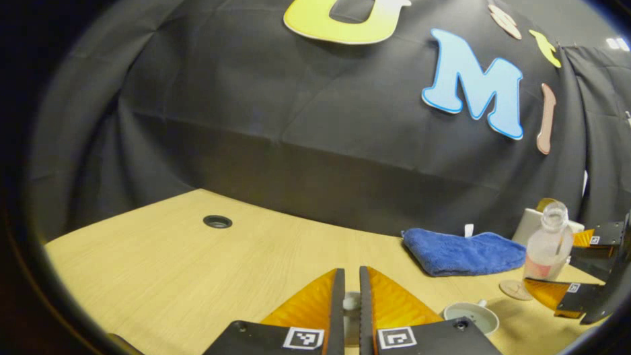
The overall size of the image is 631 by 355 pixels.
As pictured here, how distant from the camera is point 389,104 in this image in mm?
470

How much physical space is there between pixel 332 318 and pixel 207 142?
534mm

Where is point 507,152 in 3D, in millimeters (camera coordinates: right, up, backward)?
(571, 88, -452)

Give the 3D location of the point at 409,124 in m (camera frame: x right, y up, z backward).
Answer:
(0.225, 0.147, -0.473)

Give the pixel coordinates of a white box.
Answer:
[535, 219]

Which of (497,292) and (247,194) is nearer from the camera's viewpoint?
(497,292)

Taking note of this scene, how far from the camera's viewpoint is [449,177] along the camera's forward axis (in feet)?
1.577

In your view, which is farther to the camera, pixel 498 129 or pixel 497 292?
pixel 498 129

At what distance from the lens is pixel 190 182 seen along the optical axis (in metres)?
0.530

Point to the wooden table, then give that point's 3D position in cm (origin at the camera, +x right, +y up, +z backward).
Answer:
(188,265), at (-16.6, -12.3, -21.7)

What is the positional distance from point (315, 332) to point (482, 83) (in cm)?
72.3

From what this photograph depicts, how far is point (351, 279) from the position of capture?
275mm

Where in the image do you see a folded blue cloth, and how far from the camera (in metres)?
(464,252), 0.361 metres

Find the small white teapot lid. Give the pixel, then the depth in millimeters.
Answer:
(352,306), 92 millimeters

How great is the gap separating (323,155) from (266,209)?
0.686 feet

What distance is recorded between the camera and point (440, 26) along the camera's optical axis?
1.391 feet

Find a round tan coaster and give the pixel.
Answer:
(515, 290)

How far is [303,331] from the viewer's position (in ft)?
0.205

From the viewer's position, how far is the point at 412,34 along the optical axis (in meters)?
0.439

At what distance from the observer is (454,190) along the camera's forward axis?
1.589 feet

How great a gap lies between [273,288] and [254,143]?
372 mm
